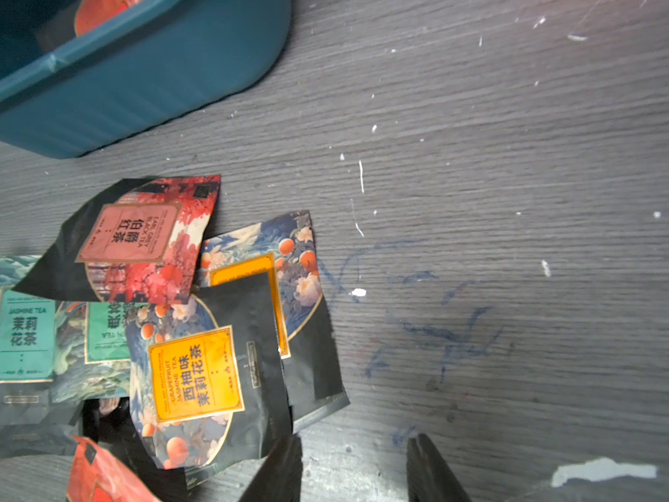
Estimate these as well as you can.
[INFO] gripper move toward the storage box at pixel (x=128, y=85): left: 124 mm, up: 99 mm, forward: 120 mm
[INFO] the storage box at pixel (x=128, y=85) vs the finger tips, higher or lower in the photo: higher
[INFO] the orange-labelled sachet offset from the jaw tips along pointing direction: 45 mm
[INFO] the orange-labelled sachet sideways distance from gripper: left: 79 mm
